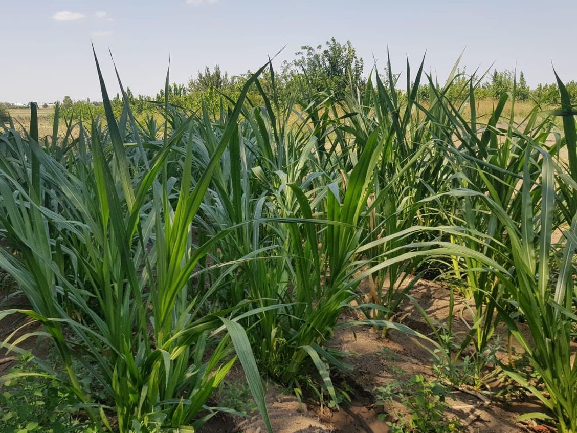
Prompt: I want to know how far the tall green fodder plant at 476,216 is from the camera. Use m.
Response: 2.466 m, roughly.

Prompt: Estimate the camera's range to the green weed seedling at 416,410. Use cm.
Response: The green weed seedling at 416,410 sits about 201.6 cm away.

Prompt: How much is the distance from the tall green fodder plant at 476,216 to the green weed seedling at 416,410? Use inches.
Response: About 37.0 in apart.

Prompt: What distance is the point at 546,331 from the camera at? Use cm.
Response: It's about 182.8 cm away.

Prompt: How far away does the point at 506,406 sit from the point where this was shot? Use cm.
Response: The camera is 213.4 cm from the point at 506,406.

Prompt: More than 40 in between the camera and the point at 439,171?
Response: Yep

